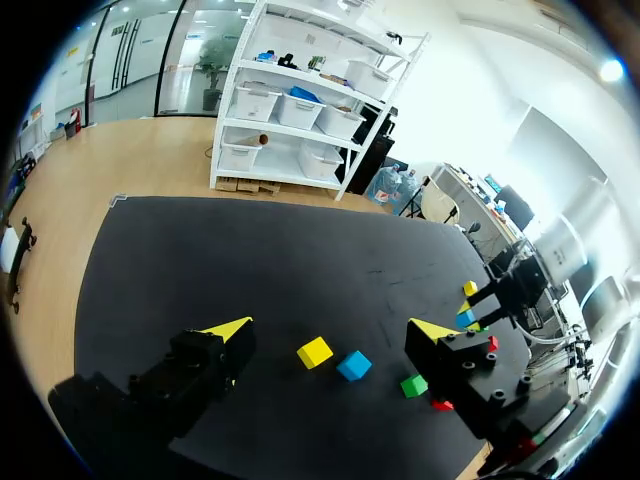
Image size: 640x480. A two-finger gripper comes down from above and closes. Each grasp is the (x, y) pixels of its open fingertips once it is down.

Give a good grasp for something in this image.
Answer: [[294, 367], [329, 342]]

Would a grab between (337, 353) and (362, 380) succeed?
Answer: Yes

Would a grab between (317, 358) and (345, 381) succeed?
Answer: No

